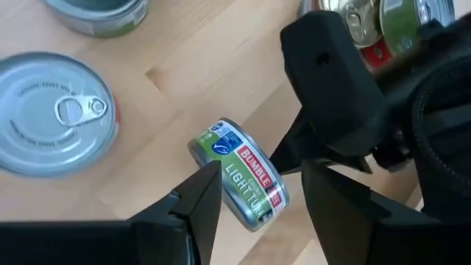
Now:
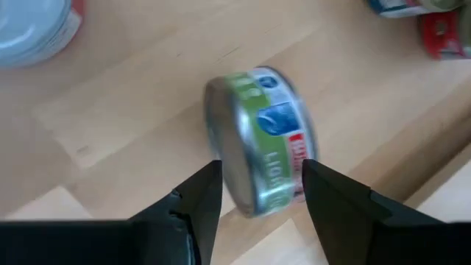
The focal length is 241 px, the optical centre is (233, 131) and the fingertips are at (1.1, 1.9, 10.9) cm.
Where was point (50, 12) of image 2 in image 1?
[104, 126]
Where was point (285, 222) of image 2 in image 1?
[307, 245]
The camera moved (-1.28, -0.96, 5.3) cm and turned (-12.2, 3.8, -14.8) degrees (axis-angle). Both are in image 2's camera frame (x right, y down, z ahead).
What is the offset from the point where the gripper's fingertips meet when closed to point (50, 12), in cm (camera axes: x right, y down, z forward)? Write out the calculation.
In image 1: (104, 126)
Lens distortion: small
Without the rotation = (104, 126) rotated by (12.2, -3.8, 14.8) degrees = (90, 35)
Shift in x = 90 - 50 = 40 px
Pixels from centre = 90 - 233 = -143 px
Depth = (focal length * move right - pixels from centre * move ahead) / shift = (241 * (-1.28) - (-143) * 5.3) / 40 = (-308.48 - (-757.9)) / 40 = 449.42 / 40 = 11.2 cm
Right of the camera = (x - centre x) * depth / focal length = (50 - 233) * 11.2 / 241 = -8.5 cm
Down from the camera = (y - centre y) * depth / focal length = (12 - 131) * 11.2 / 241 = -5.5 cm
Offset = (right, down, depth) - fingertips = (-8.5, -5.5, 11.2) - (1.1, 1.9, 10.9) = (-9.6, -7.4, 0.3) cm
Would closing now pinch that exact spot? no
